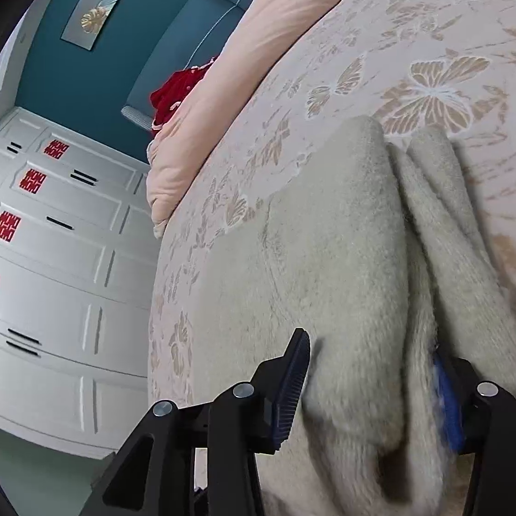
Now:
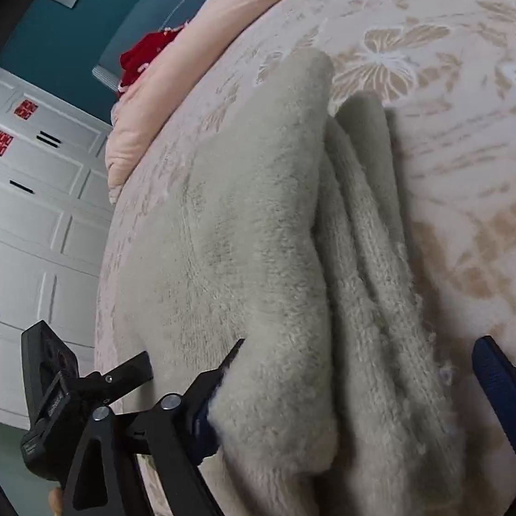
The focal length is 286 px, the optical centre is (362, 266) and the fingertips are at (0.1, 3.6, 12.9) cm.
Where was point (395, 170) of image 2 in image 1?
[469, 194]
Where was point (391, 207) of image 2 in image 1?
[471, 225]
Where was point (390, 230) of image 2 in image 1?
[473, 243]
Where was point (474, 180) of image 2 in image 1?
out of view
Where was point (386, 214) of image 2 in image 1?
[468, 231]
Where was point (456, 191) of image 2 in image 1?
out of view
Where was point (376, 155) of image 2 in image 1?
[452, 183]
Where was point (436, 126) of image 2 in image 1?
[498, 155]
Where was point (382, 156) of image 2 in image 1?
[457, 184]
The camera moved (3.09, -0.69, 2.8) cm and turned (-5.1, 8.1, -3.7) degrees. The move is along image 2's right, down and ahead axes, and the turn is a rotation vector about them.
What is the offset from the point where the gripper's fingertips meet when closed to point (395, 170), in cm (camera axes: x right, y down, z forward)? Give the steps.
Match in image 1: (469, 194)
Lens distortion: too large to triangulate
Depth by eye ≈ 14.6 cm
Right of the camera ≈ 1.8 cm
Down from the camera ≈ -5.2 cm
From the fingertips = (right, down, depth) - fingertips = (1.8, -5.2, 14.6) - (0.1, 3.6, 12.9) = (1.7, -8.8, 1.7) cm
Between the fingers? no
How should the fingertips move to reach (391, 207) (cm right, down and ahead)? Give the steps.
Match in image 1: (471, 225)
Lens distortion: too large to triangulate
Depth by eye ≈ 12.7 cm
Right of the camera = (x - centre x) * depth / focal length = (391 - 362) * 12.7 / 286 = 1.3 cm
Down from the camera = (y - centre y) * depth / focal length = (207 - 266) * 12.7 / 286 = -2.6 cm
From the fingertips = (right, down, depth) - fingertips = (1.3, -2.6, 12.7) - (0.1, 3.6, 12.9) = (1.2, -6.2, -0.2) cm
Between the fingers? no
